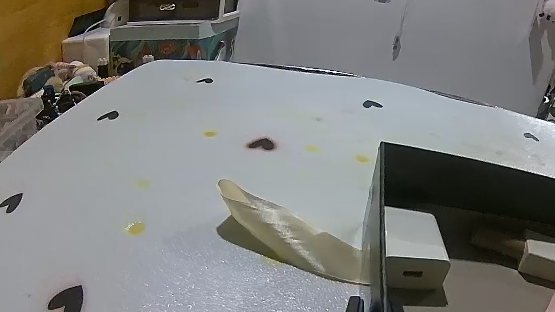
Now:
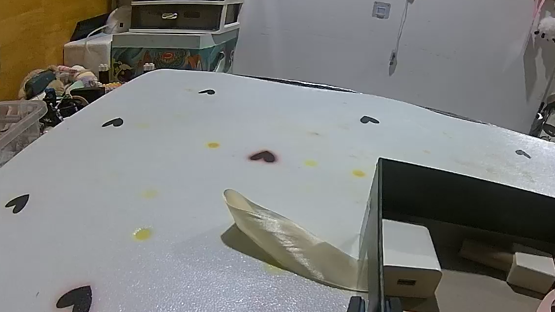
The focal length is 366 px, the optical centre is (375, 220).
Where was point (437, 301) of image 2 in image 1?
[445, 294]
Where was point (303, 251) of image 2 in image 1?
[303, 242]
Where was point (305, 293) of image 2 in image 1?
[305, 287]
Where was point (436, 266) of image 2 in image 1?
[444, 256]
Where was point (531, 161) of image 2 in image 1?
[540, 144]
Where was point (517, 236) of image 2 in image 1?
[529, 222]
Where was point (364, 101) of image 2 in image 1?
[366, 85]
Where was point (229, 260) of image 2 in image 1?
[225, 253]
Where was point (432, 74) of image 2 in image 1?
[437, 58]
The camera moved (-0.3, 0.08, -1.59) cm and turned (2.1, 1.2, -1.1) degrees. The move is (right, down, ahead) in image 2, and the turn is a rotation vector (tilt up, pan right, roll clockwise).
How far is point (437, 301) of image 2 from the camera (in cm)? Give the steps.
In image 1: (445, 294)
Lens distortion: small
Corrected for the turn = (445, 294) rotated by (-2.1, -1.2, 1.1) degrees = (436, 309)
Parallax in y = 309 - 301 = 8 px, too small to triangulate
Depth ≈ 25.1 cm
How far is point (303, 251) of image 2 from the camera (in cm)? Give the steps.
In image 1: (303, 242)
Lens distortion: small
Corrected for the turn = (303, 242) rotated by (-2.1, -1.2, 1.1) degrees = (294, 254)
Parallax in x = 294 - 303 = -9 px, too small to triangulate
Depth ≈ 24.6 cm
